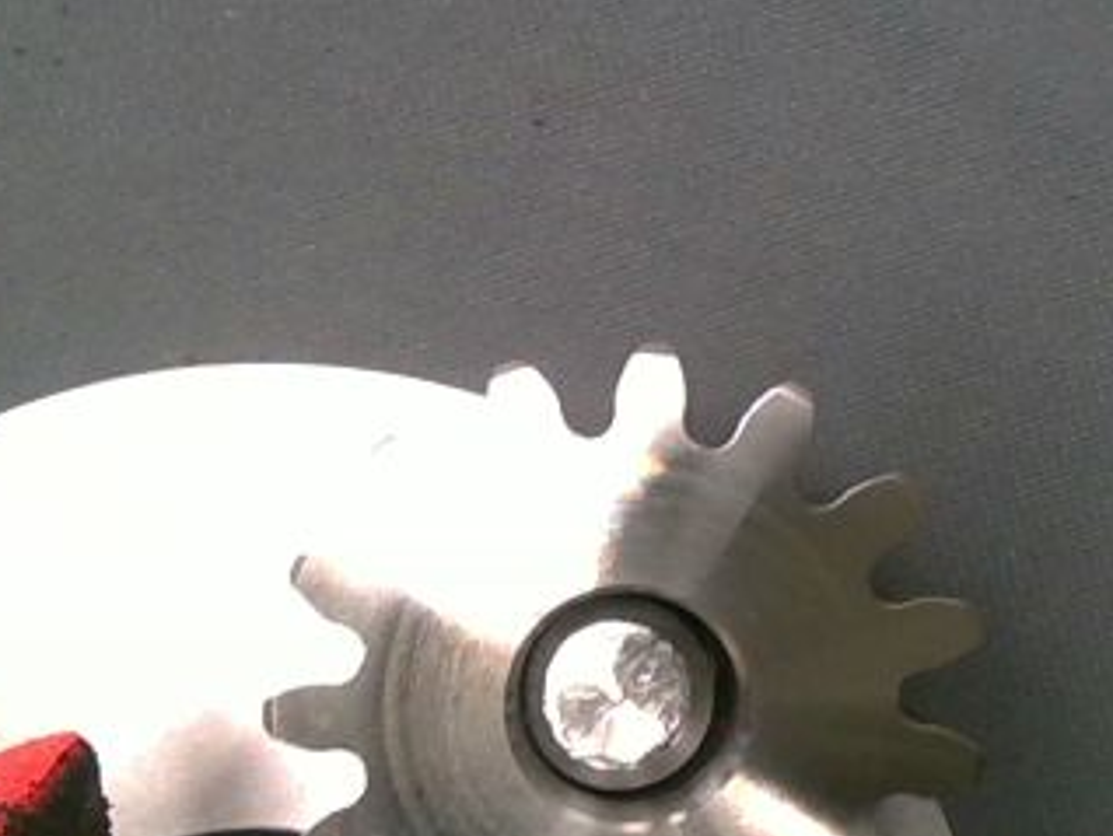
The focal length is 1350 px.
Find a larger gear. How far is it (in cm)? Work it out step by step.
Pixel: (628, 722)
Endpoints: (271, 708), (901, 708)
Size in pixels = 901 - 271 = 630 px
True size: about 4.4 cm
Distance from the camera = focal length * true size / size in pixels = 1350 * 4.4 / 630 = 9.4 cm
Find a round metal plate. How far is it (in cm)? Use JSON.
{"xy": [75, 564], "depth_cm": 12.5}
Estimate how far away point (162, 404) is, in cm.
12.6
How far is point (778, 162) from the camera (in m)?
0.134
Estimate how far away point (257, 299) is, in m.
0.132
